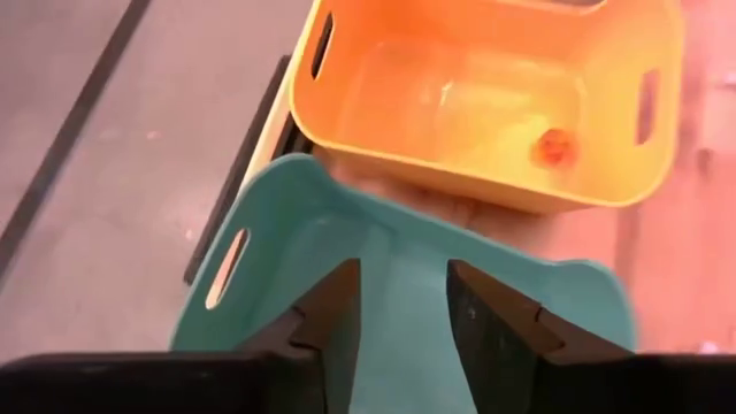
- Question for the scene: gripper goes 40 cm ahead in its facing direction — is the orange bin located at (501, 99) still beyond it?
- no
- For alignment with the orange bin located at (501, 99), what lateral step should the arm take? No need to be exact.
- right by 9 cm
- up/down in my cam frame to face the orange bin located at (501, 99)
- up
